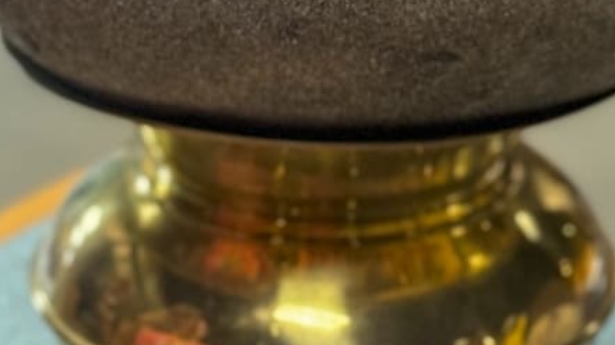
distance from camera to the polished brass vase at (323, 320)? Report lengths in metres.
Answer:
Approximately 1.087 metres.
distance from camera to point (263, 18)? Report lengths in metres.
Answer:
Approximately 1.028 metres.
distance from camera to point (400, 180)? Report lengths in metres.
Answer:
Approximately 1.099 metres.
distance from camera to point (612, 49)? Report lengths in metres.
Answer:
Approximately 1.069 metres.
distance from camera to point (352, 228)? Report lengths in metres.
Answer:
Approximately 1.098 metres.
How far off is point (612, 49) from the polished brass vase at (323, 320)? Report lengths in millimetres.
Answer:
Approximately 139 millimetres.
